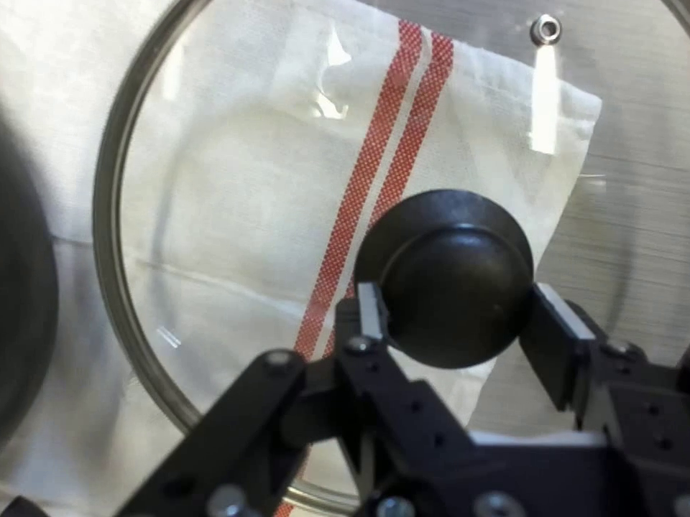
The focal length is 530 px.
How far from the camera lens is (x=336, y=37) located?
21.2 centimetres

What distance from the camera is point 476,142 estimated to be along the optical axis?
0.22m

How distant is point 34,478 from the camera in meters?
0.27

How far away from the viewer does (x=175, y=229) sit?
23.3 cm

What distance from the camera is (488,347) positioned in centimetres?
16.1

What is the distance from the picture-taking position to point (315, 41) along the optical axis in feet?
0.70

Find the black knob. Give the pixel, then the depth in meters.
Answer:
[458, 287], 0.154 meters

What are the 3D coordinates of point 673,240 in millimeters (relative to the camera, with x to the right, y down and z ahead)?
(146, -8, 232)

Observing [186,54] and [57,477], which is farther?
[57,477]

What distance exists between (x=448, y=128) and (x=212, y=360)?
0.488ft

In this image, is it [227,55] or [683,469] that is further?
[227,55]

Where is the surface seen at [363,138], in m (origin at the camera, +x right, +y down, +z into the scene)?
(0.008, -0.050, 0.221)

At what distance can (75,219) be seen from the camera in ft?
0.77

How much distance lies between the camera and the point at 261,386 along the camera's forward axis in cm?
10.9

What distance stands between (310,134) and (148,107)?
0.07 m

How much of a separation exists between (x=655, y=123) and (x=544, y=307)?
0.12 metres

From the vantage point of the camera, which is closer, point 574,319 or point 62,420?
point 574,319

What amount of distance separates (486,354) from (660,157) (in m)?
0.13
